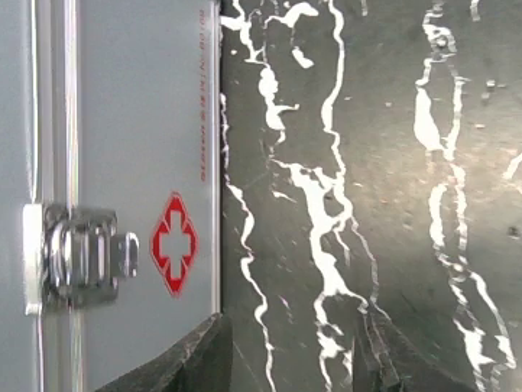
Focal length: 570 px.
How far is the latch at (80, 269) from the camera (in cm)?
16.0
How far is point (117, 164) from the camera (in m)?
0.180
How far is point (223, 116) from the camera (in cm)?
26.8
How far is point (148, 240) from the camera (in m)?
0.201
